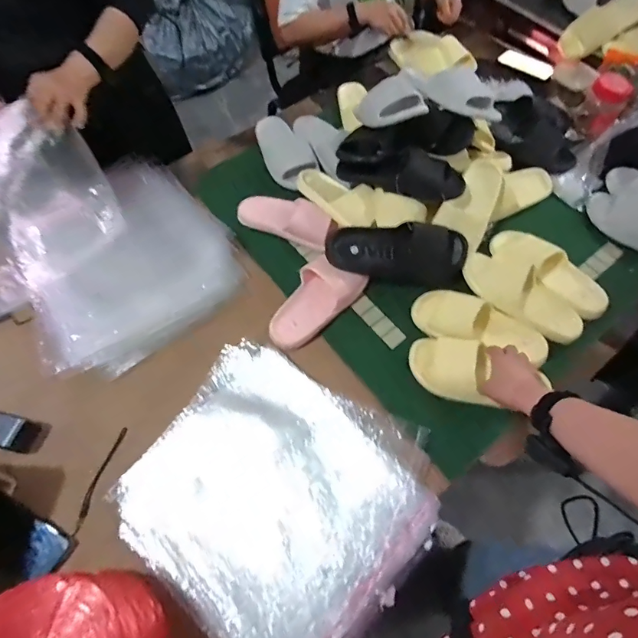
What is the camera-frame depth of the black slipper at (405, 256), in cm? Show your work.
Edge pixels: (324, 244), (465, 260)
Physical span parallel to the image plane ≈ 27.8 cm
Span in the image = sqrt((465 - 324)^2 + (260 - 244)^2) = 142 px
Focal length ≈ 440 px
Depth = focal length * physical span / span in the image = 440 * 27.8 / 142 = 86.1 cm
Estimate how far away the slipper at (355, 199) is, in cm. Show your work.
Edge pixels: (297, 181), (425, 221)
Physical span parallel to the image plane ≈ 29.2 cm
Span in the image = sqrt((425 - 297)^2 + (221 - 181)^2) = 134 px
Depth = focal length * physical span / span in the image = 440 * 29.2 / 134 = 95.9 cm
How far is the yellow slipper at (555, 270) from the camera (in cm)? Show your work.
Edge pixels: (498, 233), (607, 307)
Physical span parallel to the image plane ≈ 27.3 cm
Span in the image = sqrt((607 - 498)^2 + (307 - 233)^2) = 132 px
Depth = focal length * physical span / span in the image = 440 * 27.3 / 132 = 91.0 cm
